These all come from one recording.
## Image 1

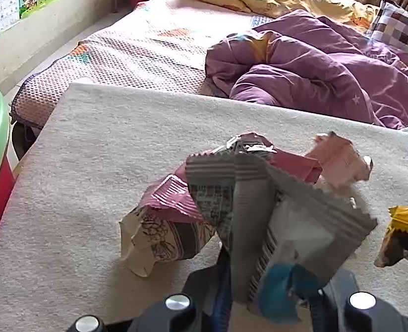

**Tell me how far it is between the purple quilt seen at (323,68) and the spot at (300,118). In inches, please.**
18.9 inches

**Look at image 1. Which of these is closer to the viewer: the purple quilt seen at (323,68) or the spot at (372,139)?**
the spot at (372,139)

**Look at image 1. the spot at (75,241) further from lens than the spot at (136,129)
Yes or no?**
no

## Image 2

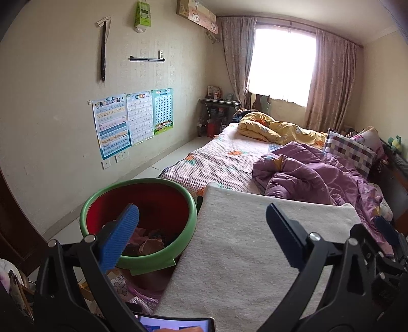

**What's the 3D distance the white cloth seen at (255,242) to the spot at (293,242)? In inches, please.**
10.4 inches

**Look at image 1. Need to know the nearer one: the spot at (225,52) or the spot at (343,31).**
the spot at (225,52)

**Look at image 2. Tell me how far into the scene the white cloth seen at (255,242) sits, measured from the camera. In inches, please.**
11.3 inches

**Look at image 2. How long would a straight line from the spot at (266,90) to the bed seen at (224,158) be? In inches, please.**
76.1 inches

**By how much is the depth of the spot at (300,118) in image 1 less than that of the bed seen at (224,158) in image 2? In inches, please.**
36.3 inches

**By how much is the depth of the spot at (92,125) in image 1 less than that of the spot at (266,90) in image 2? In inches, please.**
84.0 inches

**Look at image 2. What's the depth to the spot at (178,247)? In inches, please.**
8.9 inches

